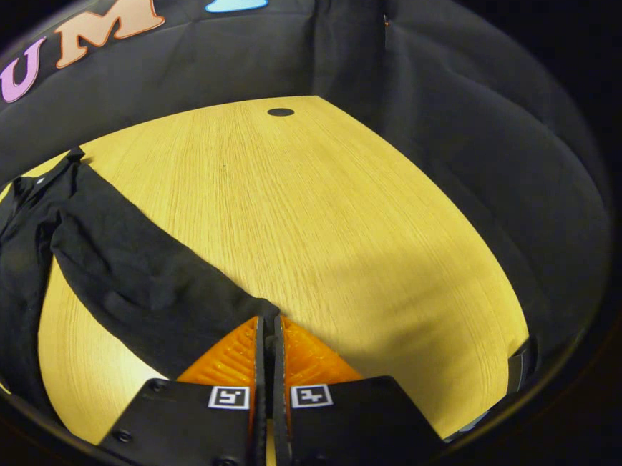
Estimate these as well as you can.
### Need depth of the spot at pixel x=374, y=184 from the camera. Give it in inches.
10.8in

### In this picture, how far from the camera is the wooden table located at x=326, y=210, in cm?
23.2cm

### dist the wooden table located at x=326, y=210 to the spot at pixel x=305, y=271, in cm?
8.2cm

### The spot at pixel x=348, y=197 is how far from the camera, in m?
0.249m

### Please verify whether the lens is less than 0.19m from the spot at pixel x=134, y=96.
No

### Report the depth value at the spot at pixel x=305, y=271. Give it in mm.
178mm

